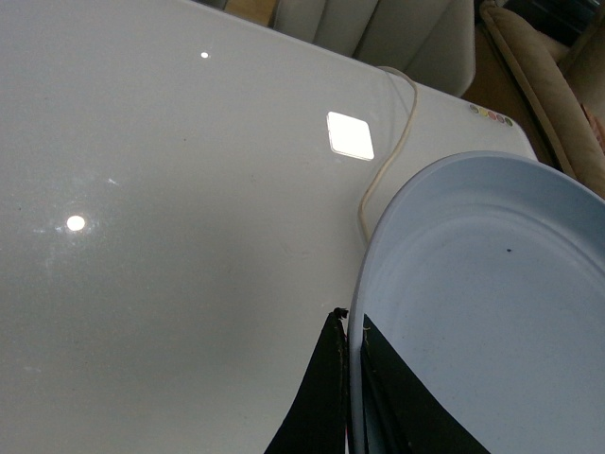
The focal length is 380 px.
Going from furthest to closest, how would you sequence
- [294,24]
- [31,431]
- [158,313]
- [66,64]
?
[294,24] > [66,64] > [158,313] > [31,431]

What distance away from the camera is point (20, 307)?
11.42 inches

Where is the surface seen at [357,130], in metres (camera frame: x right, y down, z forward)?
(0.084, -0.157, 0.578)

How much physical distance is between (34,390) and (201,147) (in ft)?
0.92

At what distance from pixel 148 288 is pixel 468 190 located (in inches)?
11.21

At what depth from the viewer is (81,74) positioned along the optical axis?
41.4 centimetres

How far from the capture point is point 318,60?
618mm

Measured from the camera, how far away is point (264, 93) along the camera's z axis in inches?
20.79

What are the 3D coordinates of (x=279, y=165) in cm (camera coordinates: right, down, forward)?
(-3.0, -8.4, 47.6)

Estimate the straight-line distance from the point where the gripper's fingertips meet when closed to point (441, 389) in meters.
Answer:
0.05

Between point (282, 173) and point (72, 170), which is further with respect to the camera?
point (282, 173)

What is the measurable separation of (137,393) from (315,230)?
251mm

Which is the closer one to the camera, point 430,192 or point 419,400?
point 419,400

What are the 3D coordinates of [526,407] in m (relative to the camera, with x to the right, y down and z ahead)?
(0.076, 0.059, 0.127)

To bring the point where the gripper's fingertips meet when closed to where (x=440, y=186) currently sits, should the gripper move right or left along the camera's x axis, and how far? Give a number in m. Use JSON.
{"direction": "right", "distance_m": 0.041}

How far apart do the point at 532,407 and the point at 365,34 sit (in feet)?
2.76

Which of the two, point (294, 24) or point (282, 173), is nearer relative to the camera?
point (282, 173)

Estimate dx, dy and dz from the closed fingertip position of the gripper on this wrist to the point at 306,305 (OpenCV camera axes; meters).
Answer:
(-0.005, 0.057, 0.301)

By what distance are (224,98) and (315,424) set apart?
48.5 centimetres

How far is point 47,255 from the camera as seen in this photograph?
1.030 feet

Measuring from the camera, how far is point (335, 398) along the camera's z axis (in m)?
0.07

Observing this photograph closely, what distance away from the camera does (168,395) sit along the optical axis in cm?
30.8

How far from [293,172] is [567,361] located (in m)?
0.38

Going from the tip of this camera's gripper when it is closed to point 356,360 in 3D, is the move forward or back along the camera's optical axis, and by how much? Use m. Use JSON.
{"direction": "back", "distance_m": 0.019}

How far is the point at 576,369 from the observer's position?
0.470 ft

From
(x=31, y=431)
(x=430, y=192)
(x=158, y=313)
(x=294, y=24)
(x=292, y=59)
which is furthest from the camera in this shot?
(x=294, y=24)

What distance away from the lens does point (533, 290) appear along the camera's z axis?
0.16 m
